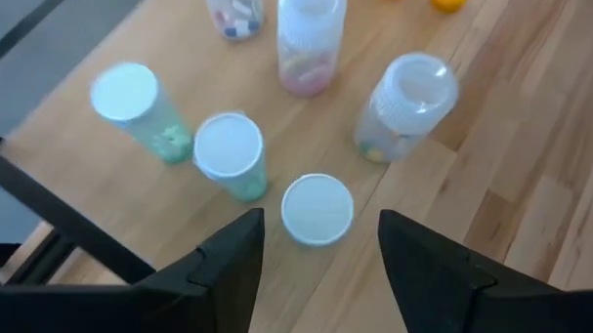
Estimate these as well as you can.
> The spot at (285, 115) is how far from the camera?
7.6 in
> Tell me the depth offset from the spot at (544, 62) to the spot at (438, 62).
-9.5 in
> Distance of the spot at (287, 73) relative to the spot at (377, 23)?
3.2 in
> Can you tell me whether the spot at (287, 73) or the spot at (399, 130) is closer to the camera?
the spot at (399, 130)
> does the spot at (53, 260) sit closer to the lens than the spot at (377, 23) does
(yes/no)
no
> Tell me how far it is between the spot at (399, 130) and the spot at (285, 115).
3.0 in
